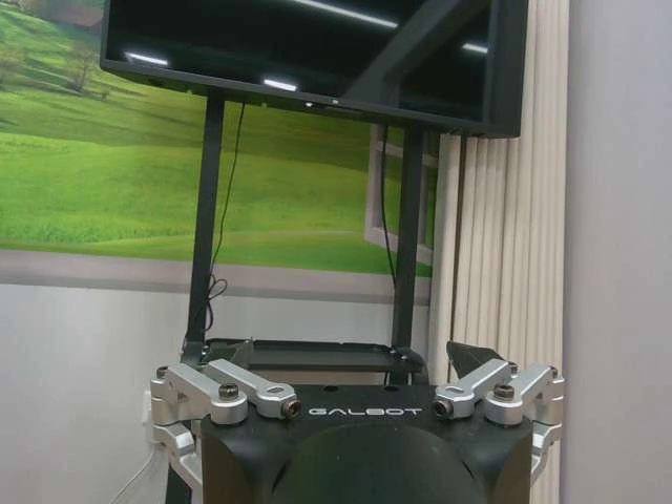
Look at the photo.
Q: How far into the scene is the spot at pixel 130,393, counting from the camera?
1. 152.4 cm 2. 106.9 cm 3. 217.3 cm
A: 2. 106.9 cm
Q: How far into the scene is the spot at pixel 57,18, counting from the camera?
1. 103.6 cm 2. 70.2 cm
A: 1. 103.6 cm
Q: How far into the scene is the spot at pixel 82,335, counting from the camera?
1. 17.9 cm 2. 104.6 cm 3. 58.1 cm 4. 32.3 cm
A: 2. 104.6 cm
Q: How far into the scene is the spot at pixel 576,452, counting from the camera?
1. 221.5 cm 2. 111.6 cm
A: 2. 111.6 cm
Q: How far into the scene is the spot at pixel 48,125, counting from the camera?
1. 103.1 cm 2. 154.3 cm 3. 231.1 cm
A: 1. 103.1 cm
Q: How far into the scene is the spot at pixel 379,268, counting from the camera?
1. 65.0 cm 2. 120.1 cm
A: 2. 120.1 cm
